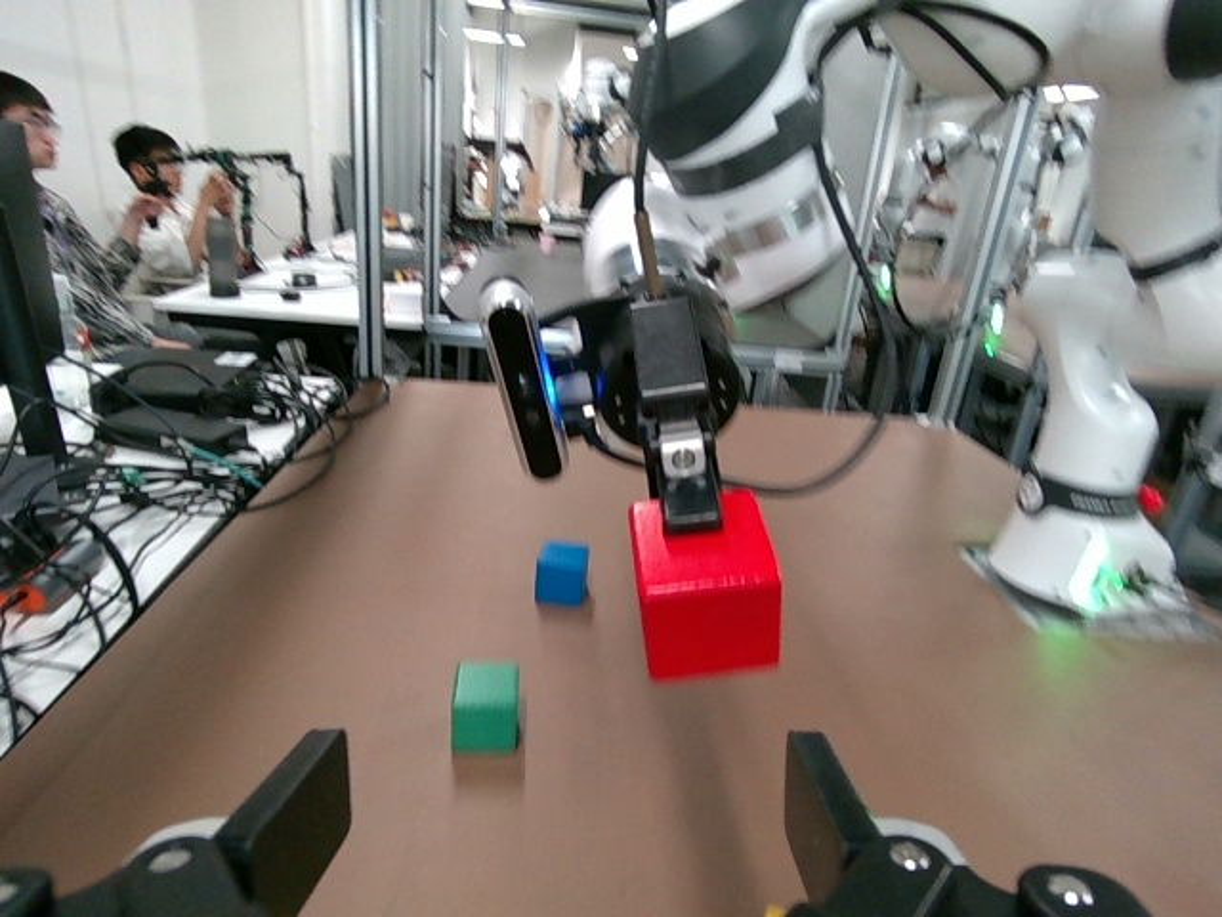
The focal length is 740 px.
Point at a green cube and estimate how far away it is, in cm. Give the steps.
Location: (482, 715)
Opposite edges: (485, 661), (485, 751)
Apparent span = 751 − 661 = 90 px
Actual span ≈ 7.0 cm
Distance = focal length × actual span ÷ apparent span = 740 × 7.0 ÷ 90 = 57.6 cm
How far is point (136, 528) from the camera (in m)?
0.853
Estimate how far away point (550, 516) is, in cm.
100.1
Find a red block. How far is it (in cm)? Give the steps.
Location: (707, 583)
Opposite edges: (637, 592), (780, 575)
Apparent span = √((780 − 637)² + (592 − 575)²) = 144 px
Actual span ≈ 6.2 cm
Distance = focal length × actual span ÷ apparent span = 740 × 6.2 ÷ 144 = 31.9 cm
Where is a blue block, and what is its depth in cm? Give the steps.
Location: (562, 568)
Opposite edges: (560, 604), (563, 543)
Apparent span = √((563 − 560)² + (604 − 543)²) = 61 px
Actual span ≈ 6.6 cm
Distance = focal length × actual span ÷ apparent span = 740 × 6.6 ÷ 61 = 80.1 cm
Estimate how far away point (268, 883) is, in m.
0.116
